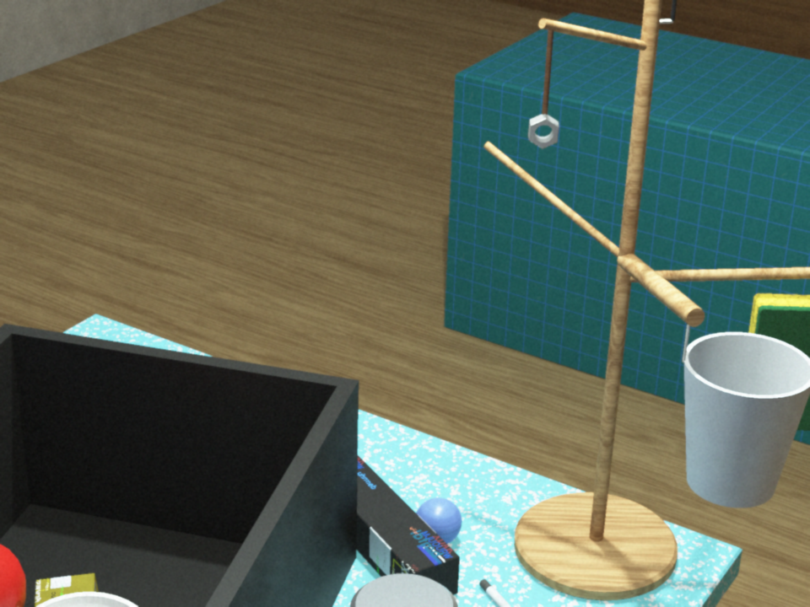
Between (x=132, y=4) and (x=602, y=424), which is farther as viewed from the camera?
(x=132, y=4)

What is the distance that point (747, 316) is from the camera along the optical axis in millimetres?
2551

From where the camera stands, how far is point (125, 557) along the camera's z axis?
1.22 meters

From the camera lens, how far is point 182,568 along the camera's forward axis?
1210 mm

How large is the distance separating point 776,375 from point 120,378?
1.667ft

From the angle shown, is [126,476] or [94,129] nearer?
[126,476]

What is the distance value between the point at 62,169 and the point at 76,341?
8.072ft

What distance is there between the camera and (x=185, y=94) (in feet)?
13.25

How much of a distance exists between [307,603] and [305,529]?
70mm

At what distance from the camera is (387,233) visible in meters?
3.30

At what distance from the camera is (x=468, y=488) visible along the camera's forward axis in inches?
52.16

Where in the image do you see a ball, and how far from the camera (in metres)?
(441, 518), 1.228 metres

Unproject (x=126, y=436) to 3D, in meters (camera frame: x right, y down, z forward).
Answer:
(-0.227, 0.108, 1.221)

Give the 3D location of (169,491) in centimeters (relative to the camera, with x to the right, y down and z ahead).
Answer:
(-19.4, 15.5, 123.6)

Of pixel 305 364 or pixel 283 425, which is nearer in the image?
pixel 283 425

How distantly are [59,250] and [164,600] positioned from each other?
2.11m

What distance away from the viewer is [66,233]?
3256 millimetres

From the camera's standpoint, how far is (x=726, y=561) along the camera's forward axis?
1.24m

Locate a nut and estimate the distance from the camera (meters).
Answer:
(545,140), 1.017 meters
